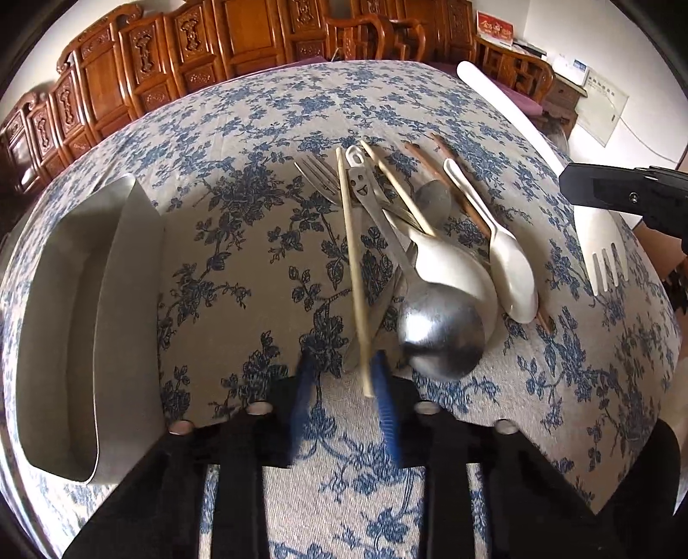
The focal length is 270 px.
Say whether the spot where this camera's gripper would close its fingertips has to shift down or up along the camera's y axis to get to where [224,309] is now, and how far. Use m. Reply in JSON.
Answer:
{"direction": "up", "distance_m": 0.025}

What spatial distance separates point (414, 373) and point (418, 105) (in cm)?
34.6

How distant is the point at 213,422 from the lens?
0.113 meters

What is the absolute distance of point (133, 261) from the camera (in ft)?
0.404

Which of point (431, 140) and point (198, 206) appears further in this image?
point (431, 140)

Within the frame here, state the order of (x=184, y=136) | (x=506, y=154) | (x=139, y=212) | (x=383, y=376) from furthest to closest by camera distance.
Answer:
(x=184, y=136) > (x=506, y=154) > (x=139, y=212) > (x=383, y=376)

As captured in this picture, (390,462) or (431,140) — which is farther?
(431,140)

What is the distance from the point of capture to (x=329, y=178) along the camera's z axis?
0.650 ft

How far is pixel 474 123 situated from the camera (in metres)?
0.268

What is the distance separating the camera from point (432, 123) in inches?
10.12

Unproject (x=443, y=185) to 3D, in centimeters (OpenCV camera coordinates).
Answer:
(7.3, -7.8, 17.1)

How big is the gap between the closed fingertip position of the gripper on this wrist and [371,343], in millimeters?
17

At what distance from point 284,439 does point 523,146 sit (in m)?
0.397

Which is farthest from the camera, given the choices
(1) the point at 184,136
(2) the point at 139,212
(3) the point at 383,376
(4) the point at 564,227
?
(1) the point at 184,136

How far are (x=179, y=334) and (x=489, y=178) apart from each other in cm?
28.0

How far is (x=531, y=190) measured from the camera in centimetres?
20.2

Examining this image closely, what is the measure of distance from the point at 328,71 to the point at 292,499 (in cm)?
60.4

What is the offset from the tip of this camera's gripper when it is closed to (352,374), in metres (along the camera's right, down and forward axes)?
(0.005, 0.006, -0.004)

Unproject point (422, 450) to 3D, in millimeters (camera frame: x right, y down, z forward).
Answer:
(24, 47, 66)

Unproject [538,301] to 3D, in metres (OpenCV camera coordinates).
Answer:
(0.132, 0.006, 0.144)

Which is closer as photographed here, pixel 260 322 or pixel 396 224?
pixel 260 322

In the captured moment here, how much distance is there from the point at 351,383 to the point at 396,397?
0.042 metres

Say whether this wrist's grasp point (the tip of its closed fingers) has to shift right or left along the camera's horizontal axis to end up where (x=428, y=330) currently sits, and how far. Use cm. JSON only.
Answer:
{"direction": "right", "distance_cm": 4.0}

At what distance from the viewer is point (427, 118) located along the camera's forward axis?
0.863 feet

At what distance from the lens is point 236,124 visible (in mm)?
265

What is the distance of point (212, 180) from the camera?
0.674 ft

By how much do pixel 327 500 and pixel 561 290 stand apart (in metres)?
0.204
